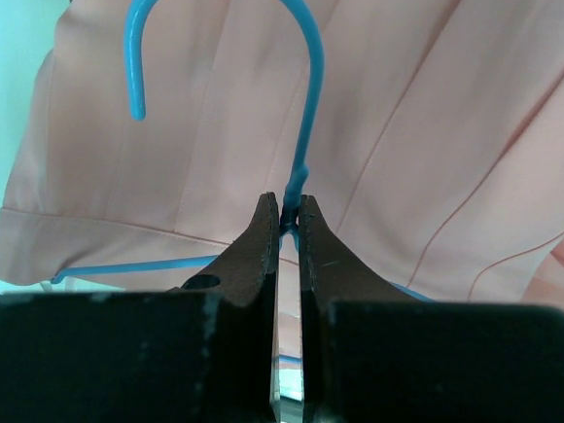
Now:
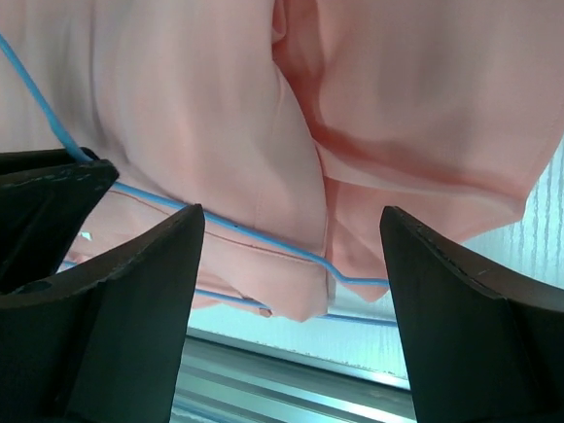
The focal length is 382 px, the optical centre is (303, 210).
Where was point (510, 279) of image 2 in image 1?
on the gripper
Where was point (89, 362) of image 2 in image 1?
on the gripper
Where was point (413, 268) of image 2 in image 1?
on the gripper
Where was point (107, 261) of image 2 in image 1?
on the gripper
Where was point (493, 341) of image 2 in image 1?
on the gripper
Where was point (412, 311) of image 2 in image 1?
on the gripper
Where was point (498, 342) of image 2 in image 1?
on the gripper
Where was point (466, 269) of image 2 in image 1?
on the gripper
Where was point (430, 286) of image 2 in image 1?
on the gripper
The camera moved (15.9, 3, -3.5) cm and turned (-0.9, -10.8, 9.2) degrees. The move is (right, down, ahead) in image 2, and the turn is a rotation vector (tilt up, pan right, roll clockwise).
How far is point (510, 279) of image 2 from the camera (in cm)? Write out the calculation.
In image 1: it moves with the camera, so can't triangulate
Estimated depth: about 8.3 cm
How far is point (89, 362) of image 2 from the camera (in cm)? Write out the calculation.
In image 1: it moves with the camera, so can't triangulate
Estimated depth: about 7.2 cm
